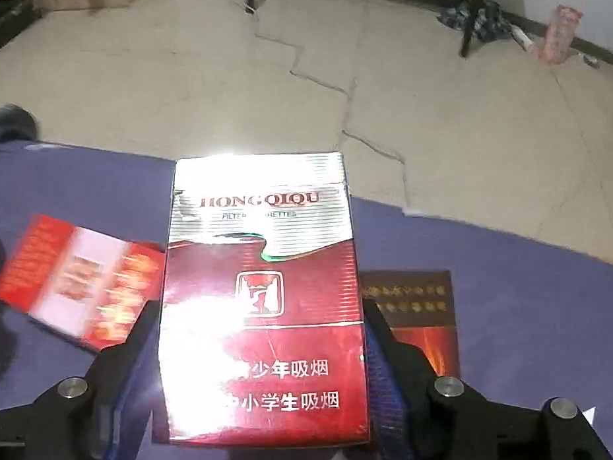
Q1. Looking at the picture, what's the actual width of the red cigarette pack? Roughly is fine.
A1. ~5 cm

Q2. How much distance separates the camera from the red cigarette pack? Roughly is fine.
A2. ~10 cm

